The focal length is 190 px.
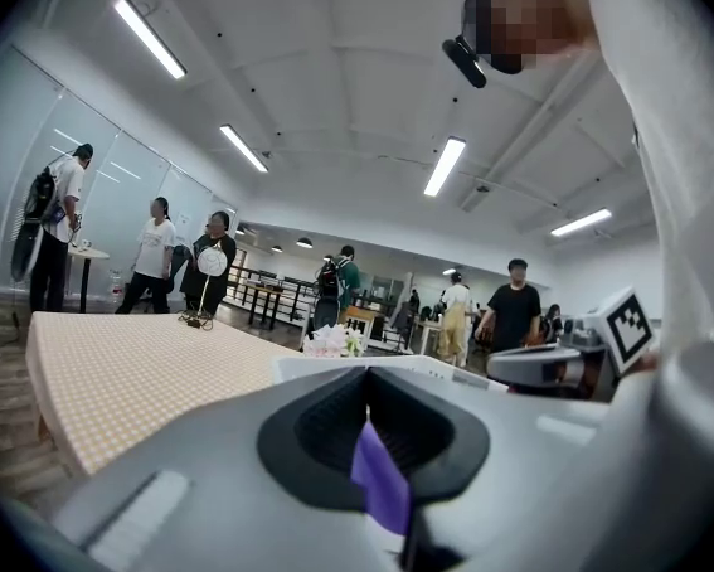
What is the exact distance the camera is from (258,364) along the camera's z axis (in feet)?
2.058

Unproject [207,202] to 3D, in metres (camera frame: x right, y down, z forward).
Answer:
(-2.975, -1.597, 2.970)

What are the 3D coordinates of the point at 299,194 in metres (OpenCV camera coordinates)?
(-1.330, -2.063, 3.925)

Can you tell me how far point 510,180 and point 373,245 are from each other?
284.1 cm

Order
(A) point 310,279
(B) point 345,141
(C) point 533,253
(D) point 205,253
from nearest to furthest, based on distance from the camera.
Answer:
(D) point 205,253, (B) point 345,141, (C) point 533,253, (A) point 310,279

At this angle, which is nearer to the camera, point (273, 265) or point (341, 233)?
point (341, 233)

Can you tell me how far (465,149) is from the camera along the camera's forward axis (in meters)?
2.277

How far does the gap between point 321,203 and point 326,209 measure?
0.199 meters

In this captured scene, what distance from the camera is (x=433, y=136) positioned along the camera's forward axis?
2.271 meters

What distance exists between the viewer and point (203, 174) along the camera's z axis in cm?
263.6

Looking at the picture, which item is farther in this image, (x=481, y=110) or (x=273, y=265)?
(x=273, y=265)

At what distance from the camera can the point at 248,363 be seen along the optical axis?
60.7 cm

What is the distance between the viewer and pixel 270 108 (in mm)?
2233

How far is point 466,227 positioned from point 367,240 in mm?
2187

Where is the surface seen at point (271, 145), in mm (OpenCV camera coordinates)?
(-1704, -2721, 2969)

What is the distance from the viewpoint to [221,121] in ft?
7.601

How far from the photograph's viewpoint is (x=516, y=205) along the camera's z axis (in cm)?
299.4

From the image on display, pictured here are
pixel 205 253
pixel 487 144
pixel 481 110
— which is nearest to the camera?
pixel 205 253

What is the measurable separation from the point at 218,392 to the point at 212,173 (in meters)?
4.254

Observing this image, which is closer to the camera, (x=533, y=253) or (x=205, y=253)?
(x=205, y=253)

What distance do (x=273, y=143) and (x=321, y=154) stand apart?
1.001 meters

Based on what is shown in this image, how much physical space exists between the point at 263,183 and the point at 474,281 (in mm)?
6308

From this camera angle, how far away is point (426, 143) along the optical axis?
8.086ft
